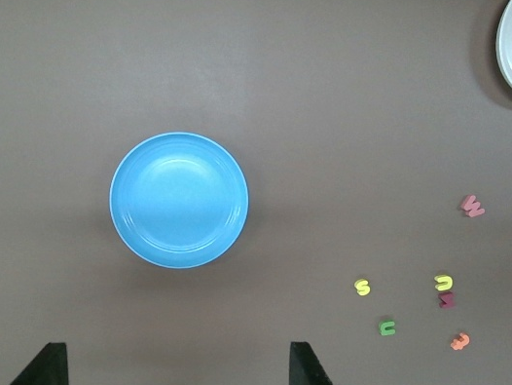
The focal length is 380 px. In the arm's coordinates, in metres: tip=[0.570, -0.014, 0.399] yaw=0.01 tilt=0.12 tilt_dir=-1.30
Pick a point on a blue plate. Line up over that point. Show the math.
Blue plate: at (177, 191)
Going straight down, the gripper lands at: (187, 193)
Error right in the picture ≈ -0.014 m
Error up in the picture ≈ 0.004 m
Picture right, in the arm's axes = (cos(yaw), sin(yaw)) = (cos(0.01), sin(0.01)) = (1.000, 0.010)
Picture up, in the arm's axes = (-sin(yaw), cos(yaw)) = (-0.010, 1.000)
Move = error right * picture right + error up * picture up = -0.014 * (1.000, 0.010) + 0.004 * (-0.010, 1.000) = (-0.014, 0.004) m
New position = tip + move = (0.570, -0.014) + (-0.014, 0.004) = (0.556, -0.010) m
Length of the move = sqrt((-0.014)^2 + 0.004^2) = 0.015 m
Already lined up (within 0.02 m)? 0.015 < 0.02, so yes
